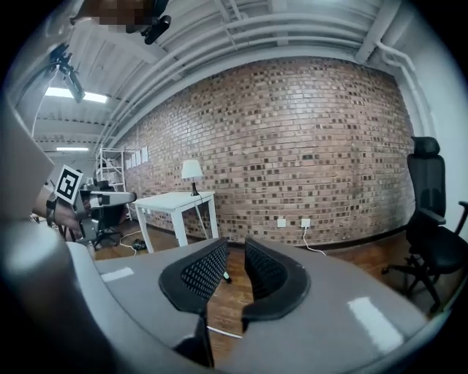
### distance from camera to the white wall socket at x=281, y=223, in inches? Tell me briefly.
Somewhere near 43 in.

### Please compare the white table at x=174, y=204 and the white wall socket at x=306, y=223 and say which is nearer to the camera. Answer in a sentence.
The white table is closest.

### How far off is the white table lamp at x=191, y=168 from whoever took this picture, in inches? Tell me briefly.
About 40 in.

